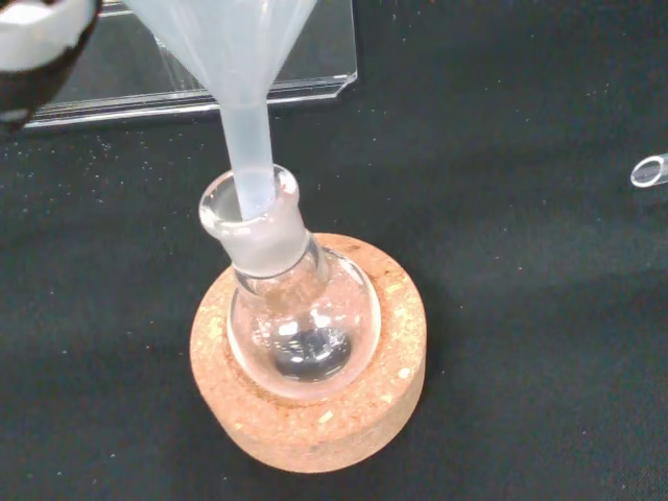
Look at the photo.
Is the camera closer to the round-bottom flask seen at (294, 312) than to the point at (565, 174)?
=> yes
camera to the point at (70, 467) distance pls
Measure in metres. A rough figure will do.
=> 0.22m
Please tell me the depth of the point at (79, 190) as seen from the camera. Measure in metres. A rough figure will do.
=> 0.30m
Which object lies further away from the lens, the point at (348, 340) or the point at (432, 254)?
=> the point at (432, 254)
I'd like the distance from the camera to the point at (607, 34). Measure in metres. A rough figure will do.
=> 0.33m
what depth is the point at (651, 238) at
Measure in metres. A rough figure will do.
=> 0.25m
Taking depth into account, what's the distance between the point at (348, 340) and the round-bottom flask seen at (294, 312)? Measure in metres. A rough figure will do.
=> 0.02m
